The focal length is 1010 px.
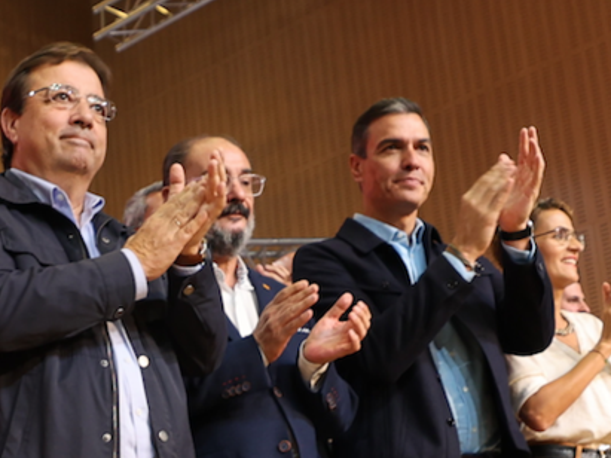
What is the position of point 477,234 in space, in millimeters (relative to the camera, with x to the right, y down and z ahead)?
(385, 11, 2240)

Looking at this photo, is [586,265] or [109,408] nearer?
[109,408]

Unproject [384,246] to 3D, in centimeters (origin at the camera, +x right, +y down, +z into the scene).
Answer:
(19, 4, 249)

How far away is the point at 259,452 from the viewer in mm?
2040

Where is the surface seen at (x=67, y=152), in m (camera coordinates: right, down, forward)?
(-0.48, -0.15, 2.06)

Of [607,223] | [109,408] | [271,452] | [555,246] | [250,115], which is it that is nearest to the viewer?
[109,408]

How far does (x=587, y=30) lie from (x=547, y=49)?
30 centimetres

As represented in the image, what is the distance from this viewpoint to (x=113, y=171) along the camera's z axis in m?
9.05

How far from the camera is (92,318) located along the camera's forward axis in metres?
1.72

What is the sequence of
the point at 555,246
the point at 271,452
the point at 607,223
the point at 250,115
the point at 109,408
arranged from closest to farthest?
the point at 109,408 → the point at 271,452 → the point at 555,246 → the point at 607,223 → the point at 250,115

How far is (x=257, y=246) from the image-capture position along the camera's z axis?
6911mm

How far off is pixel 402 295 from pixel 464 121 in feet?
16.2

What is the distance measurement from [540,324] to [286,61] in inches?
238

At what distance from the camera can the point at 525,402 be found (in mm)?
2513

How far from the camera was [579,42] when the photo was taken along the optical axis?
6.63 metres

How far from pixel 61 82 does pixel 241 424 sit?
2.64 feet

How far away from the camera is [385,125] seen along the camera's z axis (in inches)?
105

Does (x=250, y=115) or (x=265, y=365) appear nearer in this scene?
(x=265, y=365)

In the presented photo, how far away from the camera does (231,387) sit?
83.4 inches

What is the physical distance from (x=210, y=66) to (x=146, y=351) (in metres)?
7.00

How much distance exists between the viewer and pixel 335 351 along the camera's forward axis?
83.8 inches

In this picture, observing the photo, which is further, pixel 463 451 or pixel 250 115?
pixel 250 115

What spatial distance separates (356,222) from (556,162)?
4306 mm
